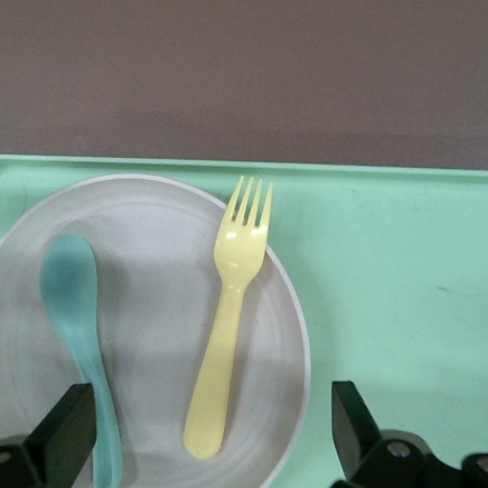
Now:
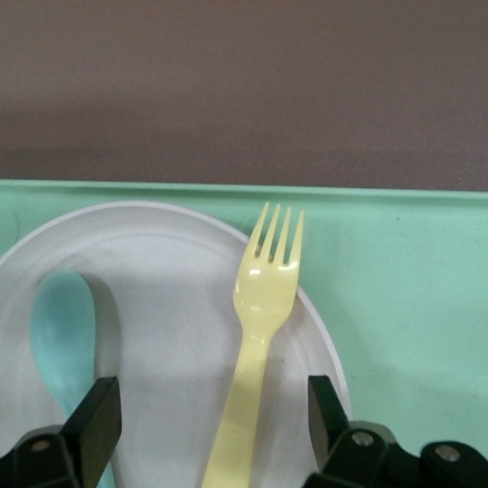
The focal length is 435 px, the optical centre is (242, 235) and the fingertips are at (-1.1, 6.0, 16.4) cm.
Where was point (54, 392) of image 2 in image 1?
[63, 337]
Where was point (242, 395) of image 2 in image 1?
[221, 338]
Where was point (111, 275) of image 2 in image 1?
[109, 239]
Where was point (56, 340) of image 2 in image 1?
[64, 294]
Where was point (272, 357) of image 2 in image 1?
[246, 305]
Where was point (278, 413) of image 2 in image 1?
[250, 352]
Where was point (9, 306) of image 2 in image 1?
[21, 266]
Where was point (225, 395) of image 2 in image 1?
[207, 338]
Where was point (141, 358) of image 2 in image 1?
[136, 309]
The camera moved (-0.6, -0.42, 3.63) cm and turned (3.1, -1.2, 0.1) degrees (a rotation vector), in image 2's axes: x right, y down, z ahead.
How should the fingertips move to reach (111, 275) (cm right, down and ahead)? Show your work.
Same point in image 1: (109, 239)
Lens distortion: small, but the shift is too small to rely on once the turn is undone
Depth ≈ 21.9 cm
Right of the camera = (x - centre x) × depth / focal length = (111 - 242) × 21.9 / 435 = -6.6 cm
Down from the camera = (y - centre y) × depth / focal length = (275 - 235) × 21.9 / 435 = 2.0 cm
Offset = (right, down, depth) - fingertips = (-6.6, 2.0, 21.9) - (-1.1, 6.0, 16.4) = (-5.5, -4.0, 5.5) cm
Is that point where the fingertips would close? no
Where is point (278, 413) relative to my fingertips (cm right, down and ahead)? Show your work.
Same point in image 1: (250, 352)
Lens distortion: small
Without the rotation = (250, 352) rotated by (-3.1, 1.2, -0.1) degrees = (260, 378)
Shift in y = 378 - 413 = -35 px
Pixels from centre = 378 - 235 = 143 px
Depth = (focal length × move down - pixels from centre × move ahead) / shift = (435 × (-0.42) - 143 × 3.63) / (-35) = (-182.7 - 519.09) / (-35) = -701.79 / (-35) = 20.1 cm
Right of the camera = (x - centre x) × depth / focal length = (278 - 242) × 20.1 / 435 = 1.7 cm
Down from the camera = (y - centre y) × depth / focal length = (413 - 235) × 20.1 / 435 = 8.2 cm
Offset = (right, down, depth) - fingertips = (1.7, 8.2, 20.1) - (-1.1, 6.0, 16.4) = (2.8, 2.2, 3.7) cm
Is that point where the fingertips would close? no
